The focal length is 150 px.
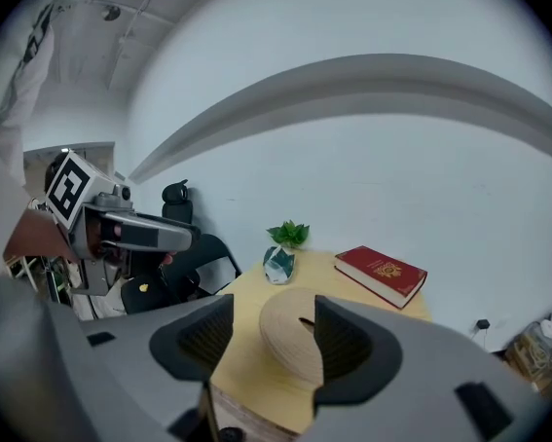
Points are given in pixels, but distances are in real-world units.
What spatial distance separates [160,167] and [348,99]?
5.814 feet

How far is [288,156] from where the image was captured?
0.654 m

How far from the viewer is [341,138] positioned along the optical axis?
0.531 meters

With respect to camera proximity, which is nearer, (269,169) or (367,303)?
(367,303)

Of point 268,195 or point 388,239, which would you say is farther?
point 268,195

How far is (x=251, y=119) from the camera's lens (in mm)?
694

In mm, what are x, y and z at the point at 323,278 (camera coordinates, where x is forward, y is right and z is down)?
(474, 165, 199)

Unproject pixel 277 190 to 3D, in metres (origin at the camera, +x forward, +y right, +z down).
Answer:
(0.720, 0.010, -0.152)

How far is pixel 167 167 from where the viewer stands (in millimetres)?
1211

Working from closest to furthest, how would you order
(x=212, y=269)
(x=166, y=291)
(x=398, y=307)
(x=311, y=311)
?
(x=311, y=311)
(x=398, y=307)
(x=166, y=291)
(x=212, y=269)

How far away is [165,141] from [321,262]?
1342mm

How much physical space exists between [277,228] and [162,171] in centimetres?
146.2

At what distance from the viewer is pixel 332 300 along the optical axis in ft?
0.280

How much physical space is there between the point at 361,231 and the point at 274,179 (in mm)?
469

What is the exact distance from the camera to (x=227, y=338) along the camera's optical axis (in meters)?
0.077

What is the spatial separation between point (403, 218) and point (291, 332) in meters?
0.581

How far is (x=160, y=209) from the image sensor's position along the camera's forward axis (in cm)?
150.2

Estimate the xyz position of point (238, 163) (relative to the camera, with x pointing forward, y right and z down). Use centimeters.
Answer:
(79.9, -21.6, -33.4)

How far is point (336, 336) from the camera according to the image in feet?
0.216

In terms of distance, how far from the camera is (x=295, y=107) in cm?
57.9

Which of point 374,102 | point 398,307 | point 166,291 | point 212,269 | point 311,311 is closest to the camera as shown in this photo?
point 311,311

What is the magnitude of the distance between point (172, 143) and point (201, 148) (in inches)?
12.89

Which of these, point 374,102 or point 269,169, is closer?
point 374,102
